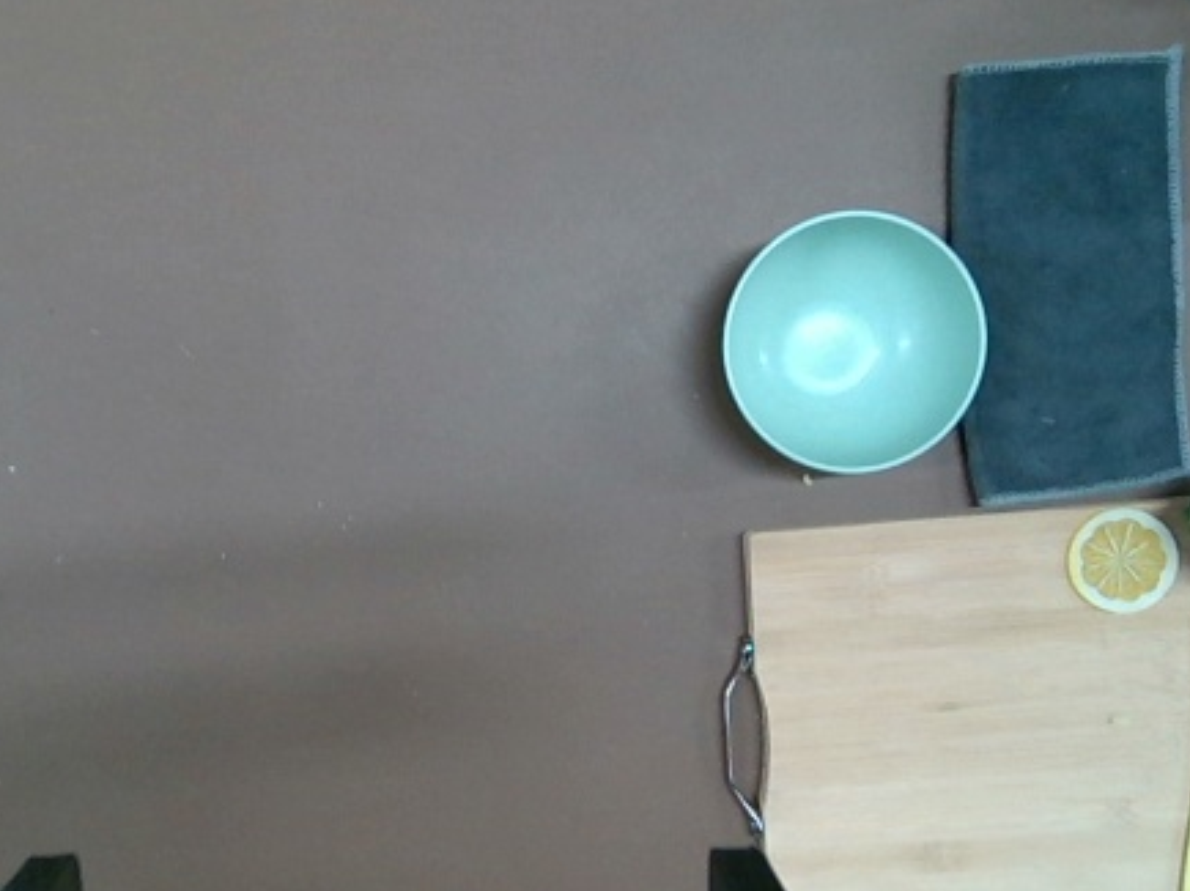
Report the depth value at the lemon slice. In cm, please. 58.0 centimetres
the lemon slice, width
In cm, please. 5.9 centimetres
